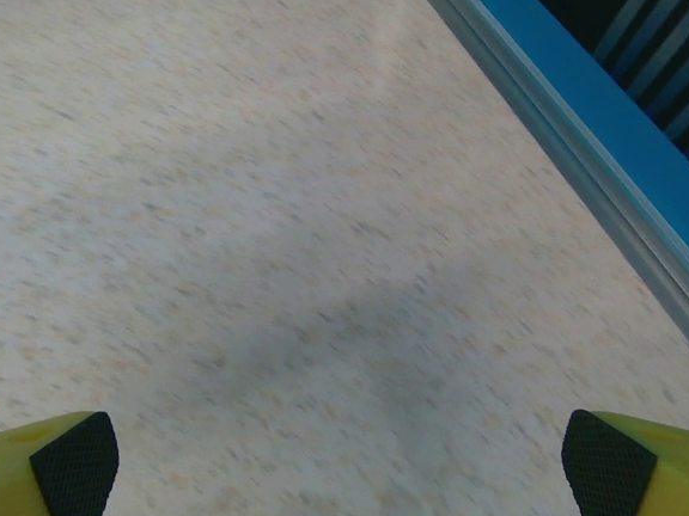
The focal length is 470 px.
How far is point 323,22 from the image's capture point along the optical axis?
30.7 cm

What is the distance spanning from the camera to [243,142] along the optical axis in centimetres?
25.0

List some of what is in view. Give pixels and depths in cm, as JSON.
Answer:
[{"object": "blue edge strip", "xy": [571, 103], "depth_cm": 29.0}]

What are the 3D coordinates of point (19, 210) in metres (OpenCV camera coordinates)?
(-0.154, -0.022, 0.217)

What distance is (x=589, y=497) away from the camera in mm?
86

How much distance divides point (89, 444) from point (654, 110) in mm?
346

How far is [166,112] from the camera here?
256 mm

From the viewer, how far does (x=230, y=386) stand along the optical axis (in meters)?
0.187

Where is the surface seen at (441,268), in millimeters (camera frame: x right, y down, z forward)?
(46, 5, 224)

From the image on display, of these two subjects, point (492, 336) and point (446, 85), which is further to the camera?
point (446, 85)

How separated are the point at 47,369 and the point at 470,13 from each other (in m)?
0.328

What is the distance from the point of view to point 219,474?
171 mm

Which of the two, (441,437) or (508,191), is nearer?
(441,437)

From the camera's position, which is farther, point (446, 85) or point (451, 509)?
point (446, 85)

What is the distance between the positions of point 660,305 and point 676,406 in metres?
0.049

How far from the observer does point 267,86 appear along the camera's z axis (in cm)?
27.3

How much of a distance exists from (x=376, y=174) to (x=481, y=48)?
0.438 ft

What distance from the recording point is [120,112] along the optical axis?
0.831ft
